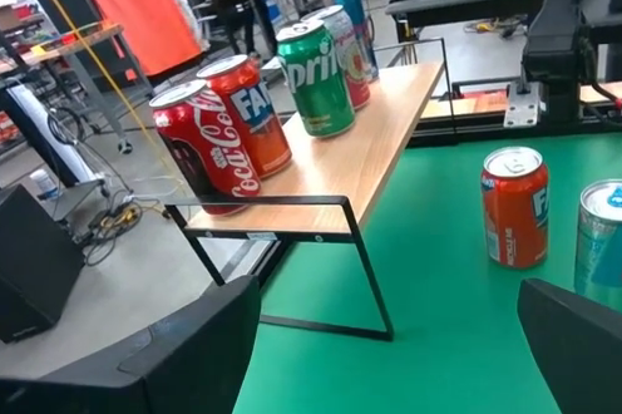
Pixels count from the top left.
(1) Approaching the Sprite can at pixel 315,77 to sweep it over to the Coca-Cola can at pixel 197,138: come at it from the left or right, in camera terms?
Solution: right
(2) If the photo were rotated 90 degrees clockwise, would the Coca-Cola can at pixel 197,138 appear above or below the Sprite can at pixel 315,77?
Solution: above
